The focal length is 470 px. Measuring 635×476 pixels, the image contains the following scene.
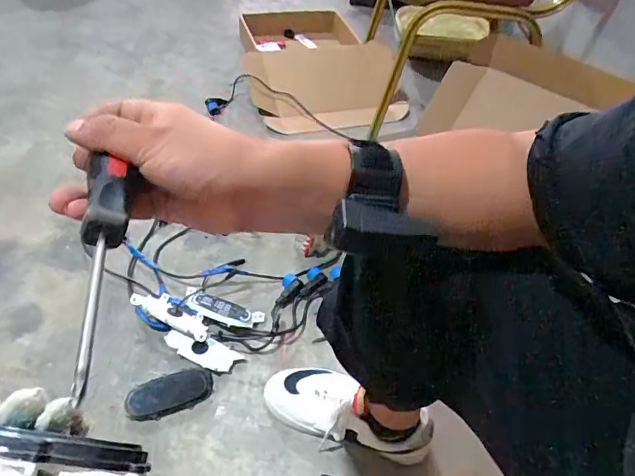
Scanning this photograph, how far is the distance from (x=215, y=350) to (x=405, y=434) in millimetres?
357

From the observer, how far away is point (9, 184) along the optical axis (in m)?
1.013

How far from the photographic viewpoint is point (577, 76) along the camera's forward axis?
1266 millimetres

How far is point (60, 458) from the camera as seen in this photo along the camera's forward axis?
0.650 ft

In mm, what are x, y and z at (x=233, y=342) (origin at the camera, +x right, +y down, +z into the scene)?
(-155, 192, 874)

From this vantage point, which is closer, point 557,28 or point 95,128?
point 95,128

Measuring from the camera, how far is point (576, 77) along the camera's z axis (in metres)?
1.269

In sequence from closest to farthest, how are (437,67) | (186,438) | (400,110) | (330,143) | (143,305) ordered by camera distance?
1. (330,143)
2. (186,438)
3. (143,305)
4. (400,110)
5. (437,67)

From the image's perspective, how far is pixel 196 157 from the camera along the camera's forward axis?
291mm

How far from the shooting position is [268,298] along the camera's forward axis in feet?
3.271

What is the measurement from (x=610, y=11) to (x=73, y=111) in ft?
5.636

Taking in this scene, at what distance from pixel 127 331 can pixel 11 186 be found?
44.0 cm

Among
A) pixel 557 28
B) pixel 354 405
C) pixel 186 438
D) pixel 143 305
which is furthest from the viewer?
pixel 557 28

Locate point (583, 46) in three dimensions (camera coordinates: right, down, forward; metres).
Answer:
(0.677, -0.486, 1.184)

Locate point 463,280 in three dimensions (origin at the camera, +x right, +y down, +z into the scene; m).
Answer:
(0.122, 0.035, 0.394)

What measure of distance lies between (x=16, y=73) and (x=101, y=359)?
131.4 cm

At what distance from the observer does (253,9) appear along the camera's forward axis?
2428 millimetres

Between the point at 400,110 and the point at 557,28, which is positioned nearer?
the point at 557,28

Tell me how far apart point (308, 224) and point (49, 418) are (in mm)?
186

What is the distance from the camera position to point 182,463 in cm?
74.5

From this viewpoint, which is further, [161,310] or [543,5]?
[543,5]

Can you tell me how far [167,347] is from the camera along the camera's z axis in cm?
86.8

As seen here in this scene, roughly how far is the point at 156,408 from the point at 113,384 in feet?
0.338
